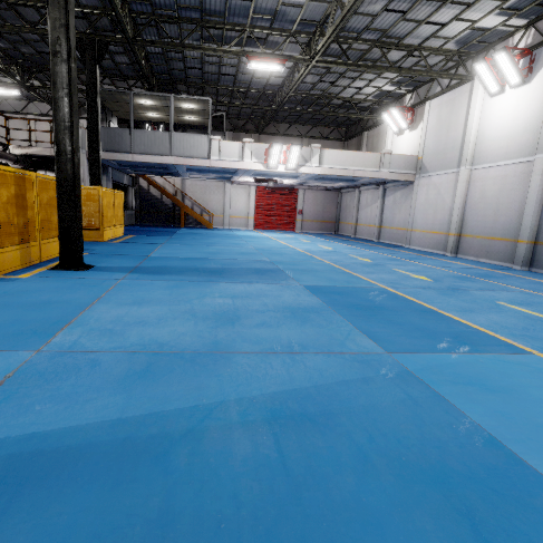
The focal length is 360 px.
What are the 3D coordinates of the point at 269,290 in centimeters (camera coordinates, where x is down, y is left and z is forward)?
(41, 7, 746)

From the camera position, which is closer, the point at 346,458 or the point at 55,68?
the point at 346,458

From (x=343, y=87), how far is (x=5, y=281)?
2126 centimetres

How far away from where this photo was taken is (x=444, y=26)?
48.9 ft

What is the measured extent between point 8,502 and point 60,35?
8.95 m

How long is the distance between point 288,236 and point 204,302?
1922cm

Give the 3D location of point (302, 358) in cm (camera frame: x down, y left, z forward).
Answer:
(99, -34, 404)

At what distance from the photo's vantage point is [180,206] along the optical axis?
28.1m

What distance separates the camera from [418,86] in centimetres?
2152

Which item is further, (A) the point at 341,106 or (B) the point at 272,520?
(A) the point at 341,106

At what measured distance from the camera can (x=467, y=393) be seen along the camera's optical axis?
3536 millimetres

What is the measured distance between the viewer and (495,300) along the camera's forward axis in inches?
317

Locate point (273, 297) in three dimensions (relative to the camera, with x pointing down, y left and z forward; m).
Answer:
(0.51, -0.02, 6.89)

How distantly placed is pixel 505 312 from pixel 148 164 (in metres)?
19.4

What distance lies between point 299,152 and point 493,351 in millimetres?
16068

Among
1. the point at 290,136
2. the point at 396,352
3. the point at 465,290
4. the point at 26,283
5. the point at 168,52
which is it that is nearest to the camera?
the point at 396,352

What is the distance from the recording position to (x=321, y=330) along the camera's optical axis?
16.7 feet

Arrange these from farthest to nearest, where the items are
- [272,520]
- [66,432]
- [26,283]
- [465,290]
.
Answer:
[465,290], [26,283], [66,432], [272,520]

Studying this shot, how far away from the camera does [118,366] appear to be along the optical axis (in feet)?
11.3

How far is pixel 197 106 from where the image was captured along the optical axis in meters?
19.9

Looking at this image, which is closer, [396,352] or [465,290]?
[396,352]

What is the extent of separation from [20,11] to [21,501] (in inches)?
776

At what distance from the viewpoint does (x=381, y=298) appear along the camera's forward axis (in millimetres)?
7474
